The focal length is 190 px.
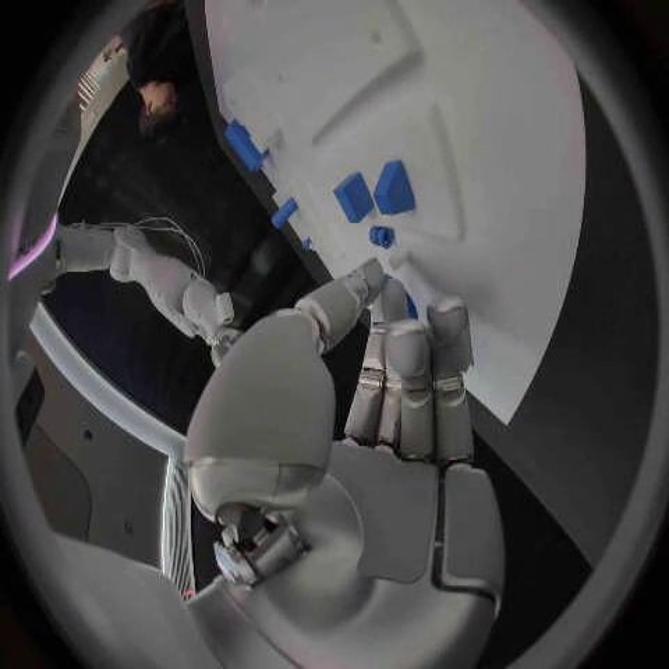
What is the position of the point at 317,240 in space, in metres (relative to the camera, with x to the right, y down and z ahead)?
(-0.029, -0.118, 0.279)

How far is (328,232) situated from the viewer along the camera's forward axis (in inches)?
9.10

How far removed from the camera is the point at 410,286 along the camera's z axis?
161 mm

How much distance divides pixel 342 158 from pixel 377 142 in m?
0.042

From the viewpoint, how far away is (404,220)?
0.327 feet

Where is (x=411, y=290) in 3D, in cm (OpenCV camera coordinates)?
(6.9, -3.3, 16.3)

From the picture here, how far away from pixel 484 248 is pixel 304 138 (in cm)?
14.9

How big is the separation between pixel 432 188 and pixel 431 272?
0.062 m

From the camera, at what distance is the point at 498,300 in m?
0.082

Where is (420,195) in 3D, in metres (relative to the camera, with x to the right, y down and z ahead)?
(0.041, -0.054, 0.077)

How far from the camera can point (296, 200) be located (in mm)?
216

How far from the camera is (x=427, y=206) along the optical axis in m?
0.079

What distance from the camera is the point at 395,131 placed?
0.062 metres

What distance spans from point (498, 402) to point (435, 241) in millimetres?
131

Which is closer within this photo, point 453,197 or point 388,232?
point 453,197

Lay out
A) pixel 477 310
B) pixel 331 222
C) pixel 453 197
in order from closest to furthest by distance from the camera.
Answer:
1. pixel 453 197
2. pixel 477 310
3. pixel 331 222

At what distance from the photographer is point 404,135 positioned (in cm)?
6.0

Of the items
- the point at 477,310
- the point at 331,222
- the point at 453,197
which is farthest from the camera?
the point at 331,222

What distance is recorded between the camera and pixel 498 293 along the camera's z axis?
0.260ft

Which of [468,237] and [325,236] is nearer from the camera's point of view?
[468,237]

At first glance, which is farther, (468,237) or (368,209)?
(368,209)

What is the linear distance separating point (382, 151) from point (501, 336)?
0.112 meters

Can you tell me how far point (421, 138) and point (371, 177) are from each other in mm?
45
